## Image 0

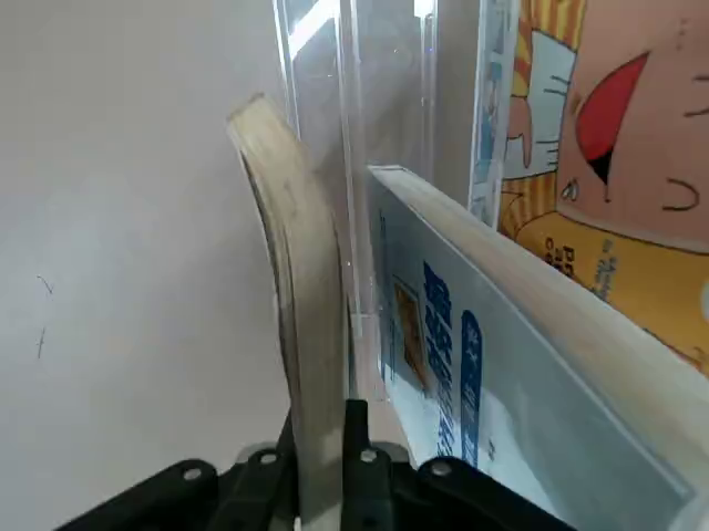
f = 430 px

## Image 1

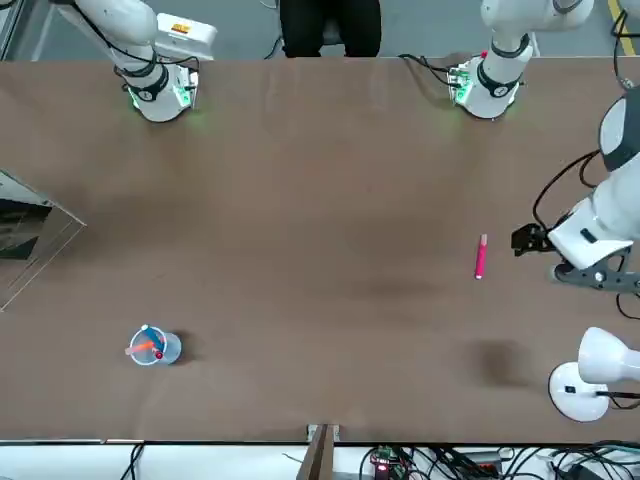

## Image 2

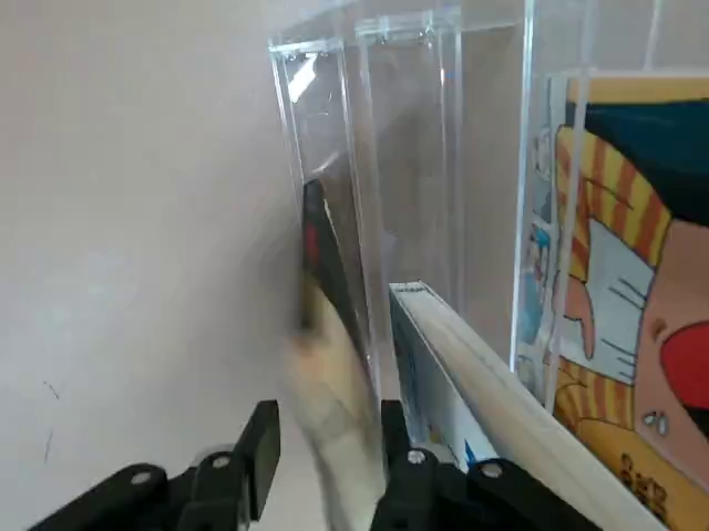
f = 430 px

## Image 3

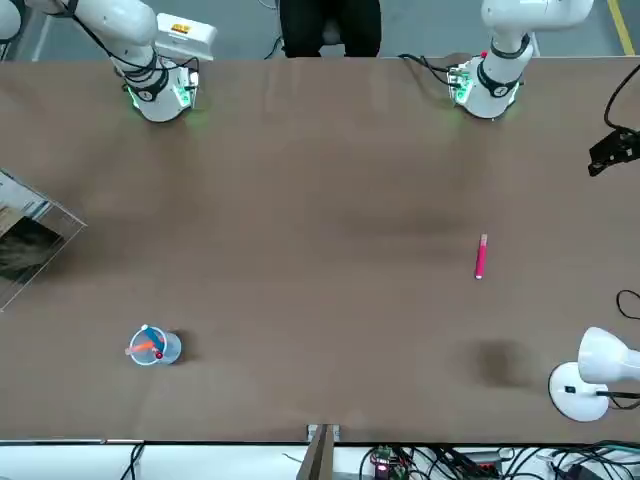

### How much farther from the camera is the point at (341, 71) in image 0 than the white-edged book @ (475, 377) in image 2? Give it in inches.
6.0 inches.

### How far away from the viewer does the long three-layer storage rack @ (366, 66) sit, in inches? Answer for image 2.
Roughly 11.1 inches.

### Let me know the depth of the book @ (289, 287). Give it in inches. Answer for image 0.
Roughly 4.5 inches.

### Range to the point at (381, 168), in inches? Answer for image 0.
Roughly 10.4 inches.

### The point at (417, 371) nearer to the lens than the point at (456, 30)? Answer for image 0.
Yes.

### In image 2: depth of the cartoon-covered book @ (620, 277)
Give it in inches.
Roughly 4.5 inches.

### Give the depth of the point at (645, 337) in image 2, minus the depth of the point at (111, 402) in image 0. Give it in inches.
-14.6 inches.

